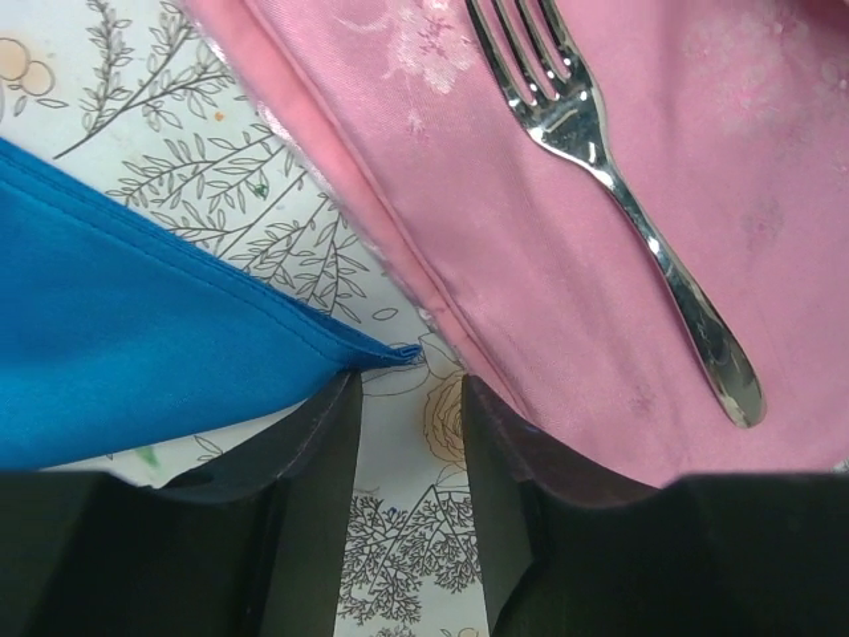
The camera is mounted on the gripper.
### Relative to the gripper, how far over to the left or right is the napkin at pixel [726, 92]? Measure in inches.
right 3.4

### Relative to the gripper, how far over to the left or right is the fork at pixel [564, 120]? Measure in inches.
right 1.6

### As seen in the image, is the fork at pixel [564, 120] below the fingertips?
Nope

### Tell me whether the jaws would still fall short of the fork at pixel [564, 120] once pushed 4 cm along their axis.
Yep

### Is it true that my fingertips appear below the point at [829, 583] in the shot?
Nope

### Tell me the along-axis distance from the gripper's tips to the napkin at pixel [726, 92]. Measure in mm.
58

